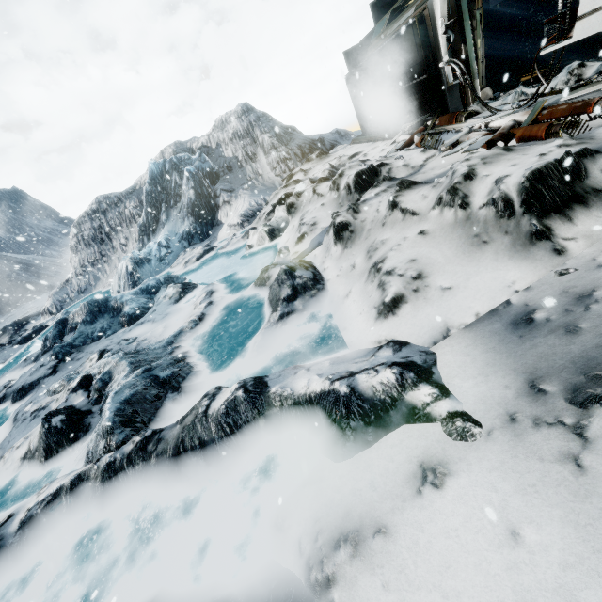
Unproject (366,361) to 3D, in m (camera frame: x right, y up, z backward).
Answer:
(0.80, -0.74, -3.70)

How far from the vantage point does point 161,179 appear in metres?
19.6

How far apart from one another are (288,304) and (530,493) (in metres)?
4.46

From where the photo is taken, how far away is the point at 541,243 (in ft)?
11.4

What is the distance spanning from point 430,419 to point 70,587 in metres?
4.43

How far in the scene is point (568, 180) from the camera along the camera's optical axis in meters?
3.51

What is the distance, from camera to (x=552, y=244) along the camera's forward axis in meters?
3.42

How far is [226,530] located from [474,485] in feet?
8.16

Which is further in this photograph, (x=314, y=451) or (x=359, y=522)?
(x=314, y=451)

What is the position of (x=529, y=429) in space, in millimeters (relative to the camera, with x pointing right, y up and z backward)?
(1649, -928, -2176)

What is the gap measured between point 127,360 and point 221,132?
18833mm

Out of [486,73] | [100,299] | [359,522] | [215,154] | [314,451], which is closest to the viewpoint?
[359,522]

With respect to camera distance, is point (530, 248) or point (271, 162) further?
point (271, 162)

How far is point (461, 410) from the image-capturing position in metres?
2.66

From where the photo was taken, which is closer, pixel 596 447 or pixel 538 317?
pixel 596 447

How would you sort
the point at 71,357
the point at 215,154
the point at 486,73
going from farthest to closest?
the point at 215,154 > the point at 486,73 > the point at 71,357

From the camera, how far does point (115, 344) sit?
8375 mm

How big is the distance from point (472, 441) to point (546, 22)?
21.3 ft

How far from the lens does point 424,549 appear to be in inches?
81.7

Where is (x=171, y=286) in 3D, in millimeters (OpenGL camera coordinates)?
(-4455, 502, -10367)

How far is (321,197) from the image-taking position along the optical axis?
9398 millimetres

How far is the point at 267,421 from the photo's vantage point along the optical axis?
382 cm

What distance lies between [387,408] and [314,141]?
19400mm
